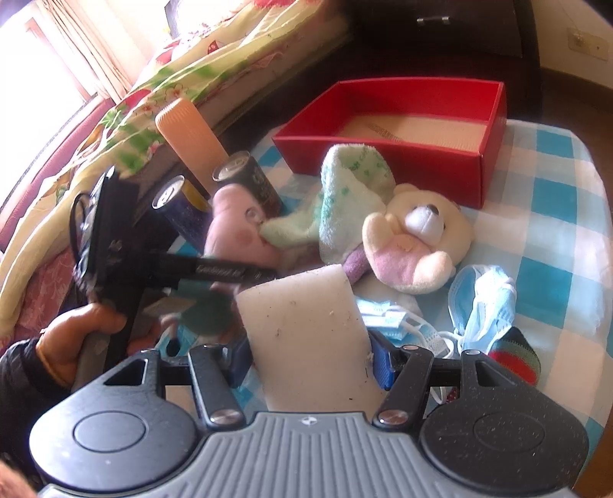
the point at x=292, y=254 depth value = 11.3 inches
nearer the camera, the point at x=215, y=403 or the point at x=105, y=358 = the point at x=215, y=403
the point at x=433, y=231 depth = 7.7 inches
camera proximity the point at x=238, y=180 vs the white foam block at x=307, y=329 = the white foam block at x=307, y=329
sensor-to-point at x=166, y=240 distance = 18.6 inches
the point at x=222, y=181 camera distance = 12.2 inches
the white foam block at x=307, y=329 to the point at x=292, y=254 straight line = 6.9 inches
